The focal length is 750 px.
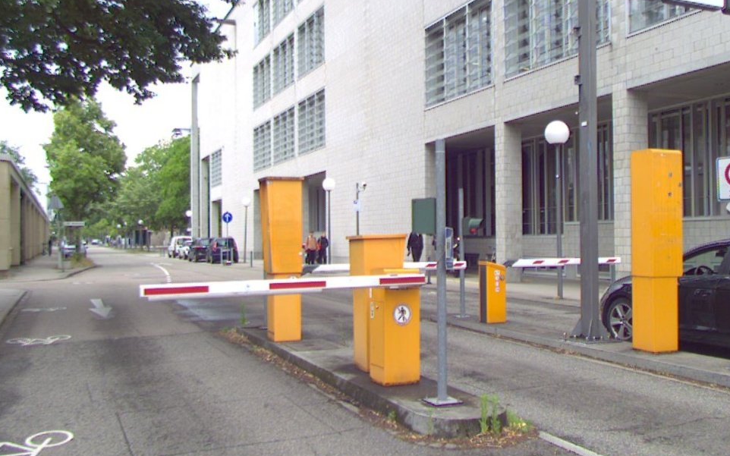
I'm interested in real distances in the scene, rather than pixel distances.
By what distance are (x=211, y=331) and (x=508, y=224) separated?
13029mm

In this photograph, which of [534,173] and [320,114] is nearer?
[534,173]

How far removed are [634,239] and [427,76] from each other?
783 inches

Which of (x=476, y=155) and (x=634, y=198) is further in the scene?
(x=476, y=155)

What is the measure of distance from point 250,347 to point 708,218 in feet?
44.6

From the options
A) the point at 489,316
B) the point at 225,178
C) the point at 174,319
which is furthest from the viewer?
the point at 225,178

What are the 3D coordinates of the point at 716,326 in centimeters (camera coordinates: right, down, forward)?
(401, 108, 853)

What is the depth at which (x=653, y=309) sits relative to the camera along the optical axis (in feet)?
27.9

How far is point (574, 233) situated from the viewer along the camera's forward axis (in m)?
23.8

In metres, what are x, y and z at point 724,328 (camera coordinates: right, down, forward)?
(3.92, 1.05, 8.17)

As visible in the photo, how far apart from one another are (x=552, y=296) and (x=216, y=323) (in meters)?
8.39

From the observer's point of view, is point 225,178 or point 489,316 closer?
point 489,316

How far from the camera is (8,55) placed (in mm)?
20897

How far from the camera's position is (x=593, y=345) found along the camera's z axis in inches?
351

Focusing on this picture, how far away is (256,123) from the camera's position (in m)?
51.8

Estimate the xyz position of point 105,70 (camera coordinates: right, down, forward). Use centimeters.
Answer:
(-751, -439, 2191)

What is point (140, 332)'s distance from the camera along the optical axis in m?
11.9

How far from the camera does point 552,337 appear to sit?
31.5 ft

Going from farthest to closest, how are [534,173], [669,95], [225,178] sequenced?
1. [225,178]
2. [534,173]
3. [669,95]

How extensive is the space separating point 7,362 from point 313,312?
5954mm

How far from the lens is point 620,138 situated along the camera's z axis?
710 inches

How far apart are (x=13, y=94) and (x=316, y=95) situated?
2009 centimetres

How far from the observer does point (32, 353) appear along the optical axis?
10156 millimetres
